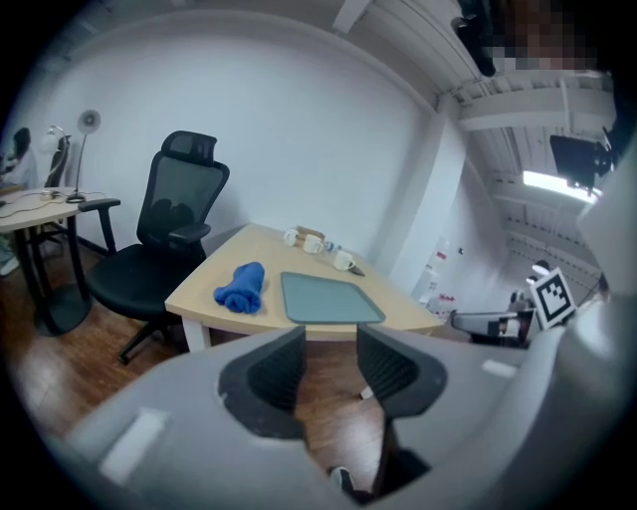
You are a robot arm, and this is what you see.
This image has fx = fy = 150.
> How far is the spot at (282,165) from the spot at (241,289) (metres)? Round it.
about 1.01m
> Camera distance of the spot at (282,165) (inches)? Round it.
about 39in
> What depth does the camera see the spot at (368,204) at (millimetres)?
about 1278mm
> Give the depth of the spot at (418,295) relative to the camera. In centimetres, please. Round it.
about 156cm
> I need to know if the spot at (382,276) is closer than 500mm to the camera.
nope
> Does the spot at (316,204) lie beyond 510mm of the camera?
yep
